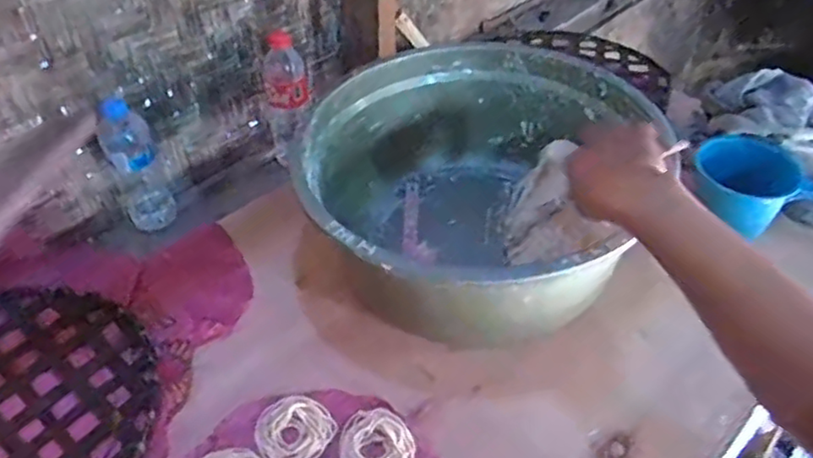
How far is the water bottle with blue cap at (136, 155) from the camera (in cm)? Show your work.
Endpoints: (109, 97), (162, 229)
True size ~ 21.0 cm
Size in the image = sqrt((162 - 109)**2 + (229 - 97)**2) = 142 px
Focal length ~ 650 px
Distance = focal length * true size / size in the image = 650 * 21.0 / 142 = 96.1 cm
